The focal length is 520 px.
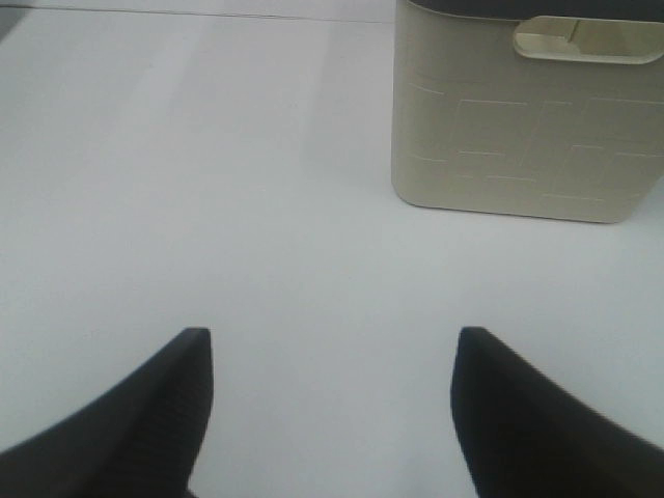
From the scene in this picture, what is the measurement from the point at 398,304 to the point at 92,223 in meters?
0.284

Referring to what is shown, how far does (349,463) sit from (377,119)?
0.356 meters

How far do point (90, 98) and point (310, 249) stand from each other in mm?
331

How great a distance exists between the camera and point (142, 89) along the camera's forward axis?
0.600 meters

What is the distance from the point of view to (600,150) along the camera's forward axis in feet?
1.290

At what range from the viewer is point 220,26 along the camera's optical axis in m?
0.687

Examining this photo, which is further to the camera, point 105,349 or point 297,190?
point 297,190

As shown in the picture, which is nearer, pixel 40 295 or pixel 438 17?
pixel 438 17

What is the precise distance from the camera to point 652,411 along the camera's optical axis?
36.4cm

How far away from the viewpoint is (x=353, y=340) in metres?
0.401

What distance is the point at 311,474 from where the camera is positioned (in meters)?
0.341

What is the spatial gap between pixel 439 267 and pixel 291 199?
0.499 ft

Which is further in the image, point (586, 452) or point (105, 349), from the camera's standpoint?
point (105, 349)

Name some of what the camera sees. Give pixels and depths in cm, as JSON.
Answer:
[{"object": "beige bin", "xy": [523, 136], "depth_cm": 39.2}]

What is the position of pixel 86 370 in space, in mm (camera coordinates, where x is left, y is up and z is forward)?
(180, -103, 384)

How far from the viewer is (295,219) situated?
0.478 m

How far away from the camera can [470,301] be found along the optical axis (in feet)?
1.387

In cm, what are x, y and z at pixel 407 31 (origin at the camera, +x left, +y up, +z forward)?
(-5.0, 13.2, 34.6)
